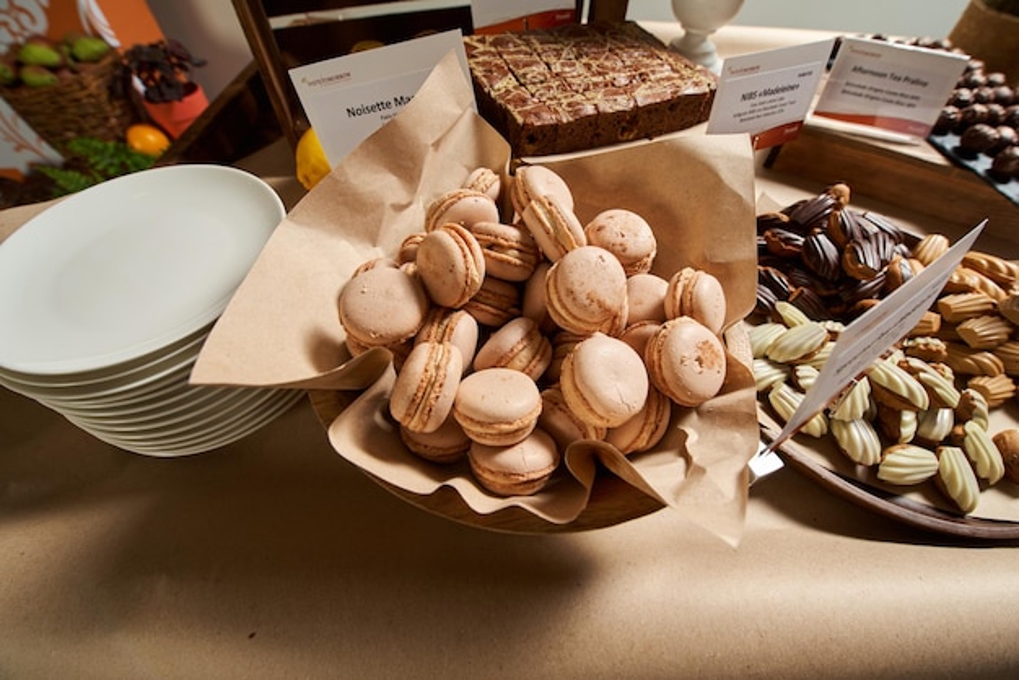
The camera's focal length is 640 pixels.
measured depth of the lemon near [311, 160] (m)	0.596
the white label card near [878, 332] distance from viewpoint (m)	0.312
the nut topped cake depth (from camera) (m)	0.670
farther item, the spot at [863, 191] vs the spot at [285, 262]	spot at [863, 191]
